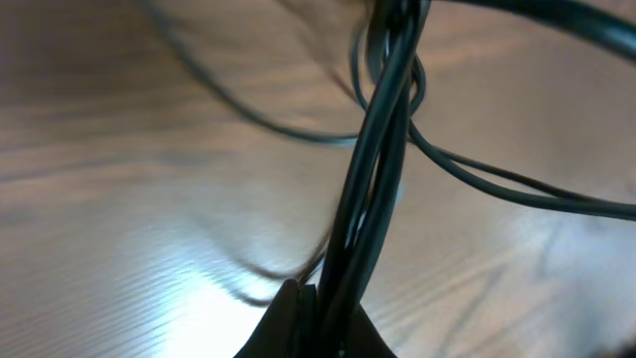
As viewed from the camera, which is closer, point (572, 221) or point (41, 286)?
point (41, 286)

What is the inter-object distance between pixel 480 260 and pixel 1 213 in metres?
0.330

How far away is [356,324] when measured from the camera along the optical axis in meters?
0.068

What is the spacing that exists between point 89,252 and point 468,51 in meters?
0.300

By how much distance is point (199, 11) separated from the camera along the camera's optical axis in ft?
0.624

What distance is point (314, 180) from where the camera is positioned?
0.226m

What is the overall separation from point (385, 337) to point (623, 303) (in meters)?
0.341

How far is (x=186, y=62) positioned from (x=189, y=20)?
0.078 feet

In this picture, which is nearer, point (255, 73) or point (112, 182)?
point (112, 182)

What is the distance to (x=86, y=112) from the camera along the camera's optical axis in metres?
0.171

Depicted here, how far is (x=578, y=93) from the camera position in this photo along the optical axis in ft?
1.104

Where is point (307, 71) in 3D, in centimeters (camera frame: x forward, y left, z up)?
(21.9, 0.7, 7.0)

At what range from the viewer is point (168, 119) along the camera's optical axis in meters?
0.187

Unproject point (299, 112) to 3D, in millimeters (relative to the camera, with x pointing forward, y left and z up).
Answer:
(219, 12, 43)

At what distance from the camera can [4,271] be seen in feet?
0.531

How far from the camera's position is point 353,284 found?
8.0 centimetres

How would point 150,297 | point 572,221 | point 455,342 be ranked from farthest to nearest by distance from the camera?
point 572,221 > point 455,342 > point 150,297

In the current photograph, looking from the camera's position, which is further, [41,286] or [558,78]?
[558,78]

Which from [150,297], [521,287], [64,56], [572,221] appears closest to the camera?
[64,56]

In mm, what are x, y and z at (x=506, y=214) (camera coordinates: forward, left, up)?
(305, -171, -32)

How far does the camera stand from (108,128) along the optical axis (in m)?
0.176

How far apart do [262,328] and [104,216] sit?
0.152m

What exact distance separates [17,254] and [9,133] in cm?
5.9
